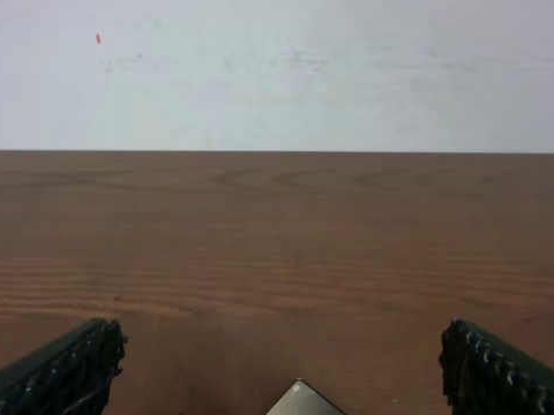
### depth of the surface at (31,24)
50.7 centimetres

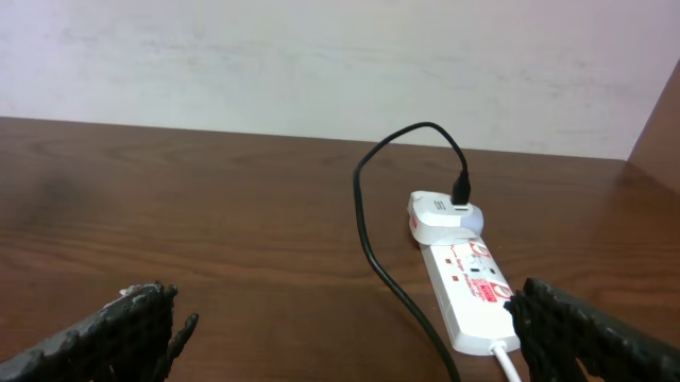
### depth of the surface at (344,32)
53.5 centimetres

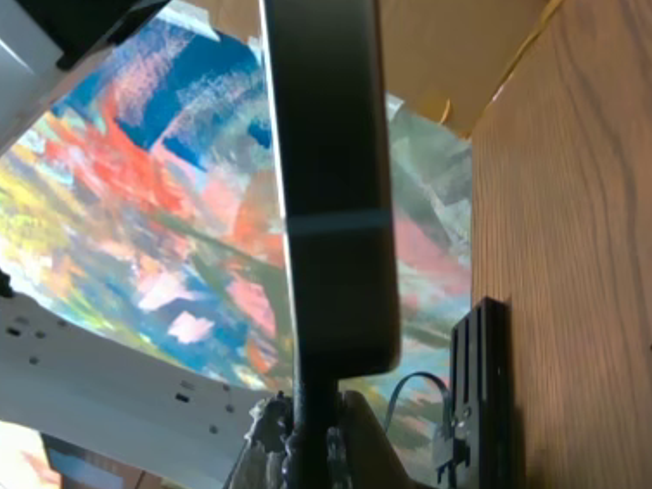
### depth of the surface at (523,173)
58.3 centimetres

